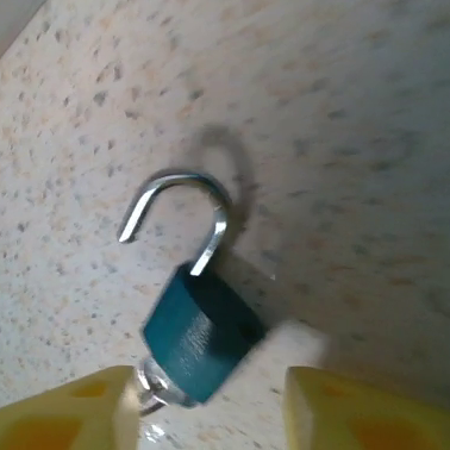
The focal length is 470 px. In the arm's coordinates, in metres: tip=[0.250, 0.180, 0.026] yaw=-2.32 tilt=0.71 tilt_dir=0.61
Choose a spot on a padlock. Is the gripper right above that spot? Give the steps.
Padlock: pixel (201, 337)
Going straight down, the gripper lands at: (232, 373)
Error right in the picture ≈ -0.007 m
Error up in the picture ≈ 0.007 m
Picture right, in the arm's axes = (cos(yaw), sin(yaw)) = (cos(-2.32), sin(-2.32)) = (-0.681, -0.732)
Picture up, in the arm's axes = (-sin(yaw), cos(yaw)) = (0.732, -0.681)
Move = error right × picture right + error up × picture up = -0.007 × (-0.681, -0.732) + 0.007 × (0.732, -0.681) = (0.010, 0.000) m
New position = tip + move = (0.250, 0.180) + (0.010, 0.000) = (0.260, 0.180) m
Length of the move = √(0.010² + 0.000²) = 0.010 m
Lined up (within 0.02 m)? 0.010 < 0.02, so yes
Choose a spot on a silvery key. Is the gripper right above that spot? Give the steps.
Silvery key: pixel (150, 385)
Going straight down, the gripper lands at: (232, 373)
Error right in the picture ≈ -0.033 m
Error up in the picture ≈ -0.024 m
Picture right, in the arm's axes = (cos(yaw), sin(yaw)) = (cos(-2.32), sin(-2.32)) = (-0.681, -0.732)
Picture up, in the arm's axes = (-sin(yaw), cos(yaw)) = (0.732, -0.681)
Move = error right × picture right + error up × picture up = -0.033 × (-0.681, -0.732) + (-0.024) × (0.732, -0.681) = (0.005, 0.041) m
New position = tip + move = (0.250, 0.180) + (0.005, 0.041) = (0.255, 0.221) m
Length of the move = √(0.005² + 0.041²) = 0.041 m
Lined up (within 0.02 m)? 0.041 ≥ 0.02, so no
